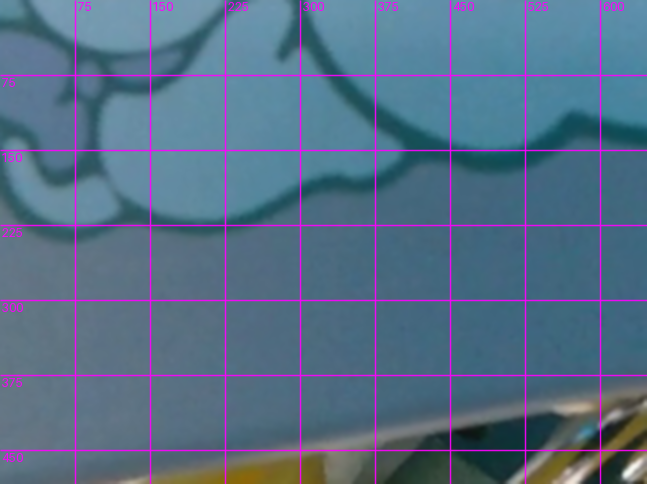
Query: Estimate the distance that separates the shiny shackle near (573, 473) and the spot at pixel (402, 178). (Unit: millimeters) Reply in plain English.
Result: Estimated: 49 mm.
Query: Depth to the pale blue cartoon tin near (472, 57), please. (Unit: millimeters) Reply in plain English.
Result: About 35 mm.
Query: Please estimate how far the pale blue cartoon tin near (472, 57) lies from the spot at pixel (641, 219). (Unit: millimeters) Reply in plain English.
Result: I'd say 9 mm.
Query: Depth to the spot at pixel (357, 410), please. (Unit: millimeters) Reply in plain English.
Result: 36 mm or so.
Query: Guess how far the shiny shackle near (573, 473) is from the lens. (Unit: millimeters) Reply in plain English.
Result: It's 76 mm away.
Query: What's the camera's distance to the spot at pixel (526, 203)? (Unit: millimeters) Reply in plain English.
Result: Looks like 35 mm.
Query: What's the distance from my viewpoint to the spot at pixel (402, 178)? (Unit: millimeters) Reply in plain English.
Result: Close to 36 mm.
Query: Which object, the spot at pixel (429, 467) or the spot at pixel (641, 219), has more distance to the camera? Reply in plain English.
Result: That's the spot at pixel (429, 467).
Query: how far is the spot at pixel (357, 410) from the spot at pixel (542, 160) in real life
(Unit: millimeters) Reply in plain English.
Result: I'd say 12 mm.
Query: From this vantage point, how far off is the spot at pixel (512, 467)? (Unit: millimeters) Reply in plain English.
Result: Roughly 80 mm.
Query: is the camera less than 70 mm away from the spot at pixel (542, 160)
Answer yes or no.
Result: yes
